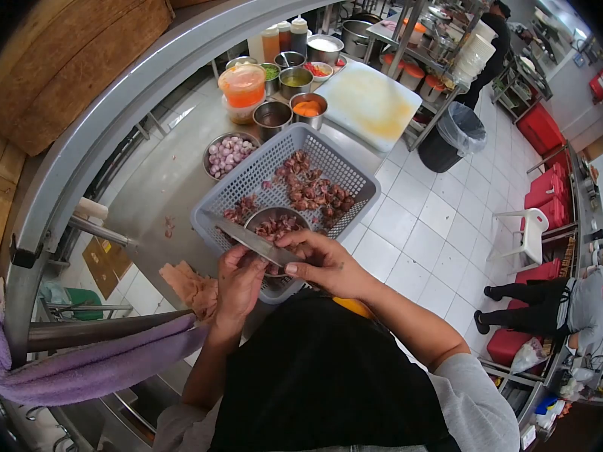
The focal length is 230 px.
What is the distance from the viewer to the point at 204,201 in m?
0.527

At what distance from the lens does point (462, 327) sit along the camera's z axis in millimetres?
1279

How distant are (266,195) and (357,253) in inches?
38.29

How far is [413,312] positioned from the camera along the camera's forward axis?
1.071 ft

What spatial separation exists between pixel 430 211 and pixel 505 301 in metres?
1.050

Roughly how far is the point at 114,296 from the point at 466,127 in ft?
9.366

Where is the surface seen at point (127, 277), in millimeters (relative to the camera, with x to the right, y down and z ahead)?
(-1235, 346, 1267)

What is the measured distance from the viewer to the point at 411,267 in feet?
4.726

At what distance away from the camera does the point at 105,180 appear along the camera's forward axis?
4.435 feet

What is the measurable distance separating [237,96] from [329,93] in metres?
0.353

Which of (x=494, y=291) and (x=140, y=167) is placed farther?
(x=494, y=291)

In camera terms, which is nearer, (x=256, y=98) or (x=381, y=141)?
(x=256, y=98)

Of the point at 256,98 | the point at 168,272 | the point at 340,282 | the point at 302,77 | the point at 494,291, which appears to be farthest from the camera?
the point at 494,291

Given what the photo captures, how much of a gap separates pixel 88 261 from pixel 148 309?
72.2 centimetres

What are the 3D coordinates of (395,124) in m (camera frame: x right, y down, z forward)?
(0.333, -0.368, 0.722)

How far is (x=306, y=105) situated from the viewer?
2.249 ft

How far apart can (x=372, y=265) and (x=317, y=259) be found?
1.168 metres

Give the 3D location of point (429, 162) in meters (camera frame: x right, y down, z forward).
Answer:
(1.001, -0.507, 1.568)

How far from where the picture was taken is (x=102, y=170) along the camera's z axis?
3.993 feet

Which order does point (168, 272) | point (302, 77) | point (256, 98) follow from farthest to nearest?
1. point (302, 77)
2. point (256, 98)
3. point (168, 272)

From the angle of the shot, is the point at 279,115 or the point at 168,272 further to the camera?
the point at 279,115

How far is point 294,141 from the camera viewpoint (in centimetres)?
63.2

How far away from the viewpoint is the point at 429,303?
53.90 inches
